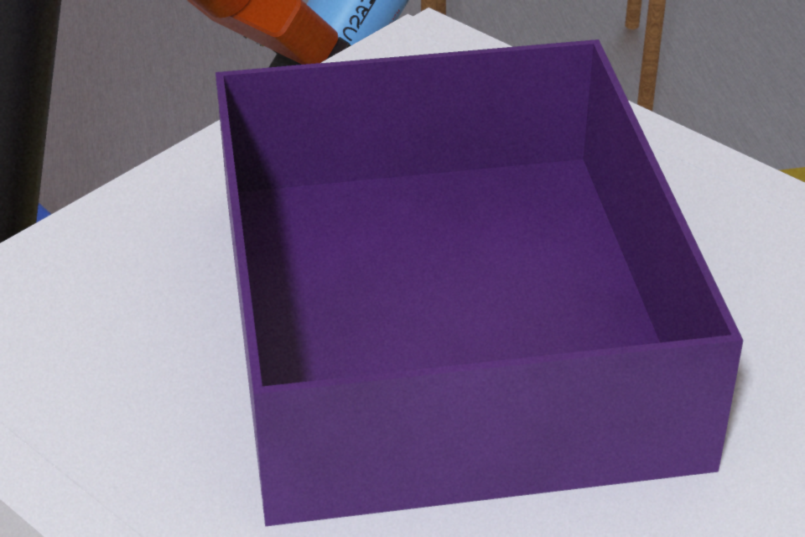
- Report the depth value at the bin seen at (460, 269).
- approx. 508mm
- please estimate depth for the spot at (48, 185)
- approx. 2648mm
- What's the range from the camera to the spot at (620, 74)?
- approx. 2913mm
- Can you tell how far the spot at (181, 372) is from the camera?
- approx. 475mm
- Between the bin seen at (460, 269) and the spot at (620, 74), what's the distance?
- approx. 2463mm
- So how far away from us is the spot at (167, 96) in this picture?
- approx. 2856mm
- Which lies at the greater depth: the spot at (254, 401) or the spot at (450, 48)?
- the spot at (450, 48)
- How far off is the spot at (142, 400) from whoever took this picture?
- approx. 466mm
